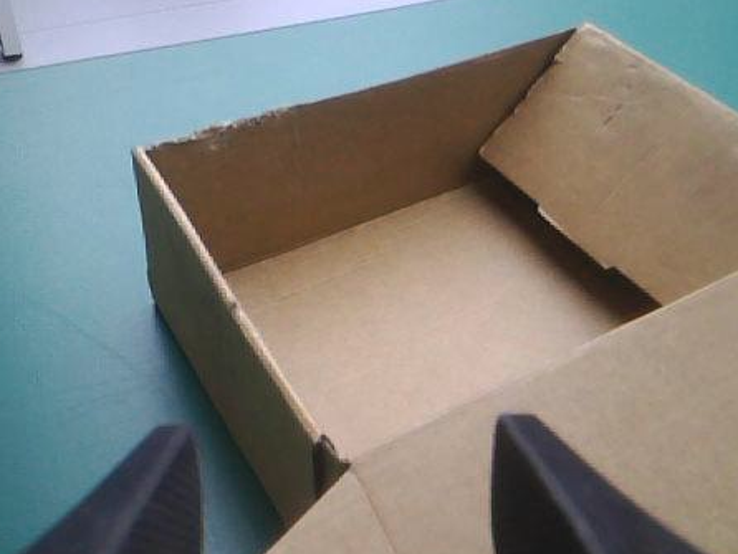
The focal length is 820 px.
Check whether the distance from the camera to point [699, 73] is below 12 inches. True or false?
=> False.
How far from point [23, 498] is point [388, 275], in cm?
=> Just about 21.7 centimetres.
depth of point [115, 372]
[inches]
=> I'd estimate 15.8 inches.
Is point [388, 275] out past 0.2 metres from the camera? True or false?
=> True.
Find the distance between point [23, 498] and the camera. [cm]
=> 34.9 centimetres or so.
